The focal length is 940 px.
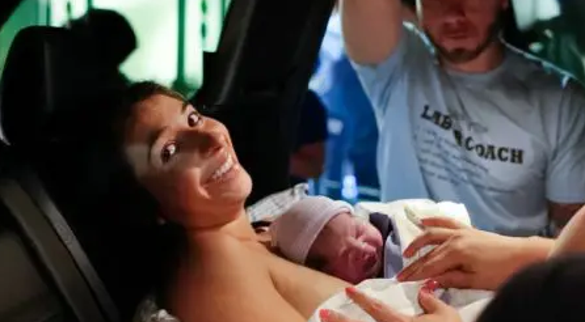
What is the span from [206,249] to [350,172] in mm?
578

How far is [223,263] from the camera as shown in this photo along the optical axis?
3.58ft

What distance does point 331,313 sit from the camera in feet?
3.50

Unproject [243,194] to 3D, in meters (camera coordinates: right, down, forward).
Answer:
(-0.06, 0.04, 1.16)

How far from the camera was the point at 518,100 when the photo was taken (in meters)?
1.44

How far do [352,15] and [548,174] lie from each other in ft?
1.29

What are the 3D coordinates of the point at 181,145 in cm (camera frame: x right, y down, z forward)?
(-13, -2, 113)

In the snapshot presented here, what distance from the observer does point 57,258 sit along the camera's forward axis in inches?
42.2

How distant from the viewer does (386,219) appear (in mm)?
1226

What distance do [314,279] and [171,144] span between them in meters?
0.23

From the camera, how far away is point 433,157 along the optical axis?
1.43m

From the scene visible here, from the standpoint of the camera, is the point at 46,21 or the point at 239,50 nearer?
the point at 46,21

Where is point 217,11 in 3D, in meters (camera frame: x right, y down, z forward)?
(-0.11, -0.21, 1.35)

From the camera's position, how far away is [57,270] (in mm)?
1065

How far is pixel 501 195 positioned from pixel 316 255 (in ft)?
1.24

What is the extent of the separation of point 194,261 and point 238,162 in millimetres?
156

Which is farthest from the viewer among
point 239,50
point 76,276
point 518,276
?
point 239,50

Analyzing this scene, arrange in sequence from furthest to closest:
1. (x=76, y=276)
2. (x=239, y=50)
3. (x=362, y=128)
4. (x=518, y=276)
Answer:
(x=362, y=128) > (x=239, y=50) > (x=76, y=276) > (x=518, y=276)

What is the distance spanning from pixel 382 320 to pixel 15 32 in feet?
1.76

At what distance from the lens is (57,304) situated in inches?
41.5

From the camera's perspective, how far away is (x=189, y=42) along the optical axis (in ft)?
4.41

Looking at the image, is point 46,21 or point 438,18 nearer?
point 46,21

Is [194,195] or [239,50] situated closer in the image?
[194,195]
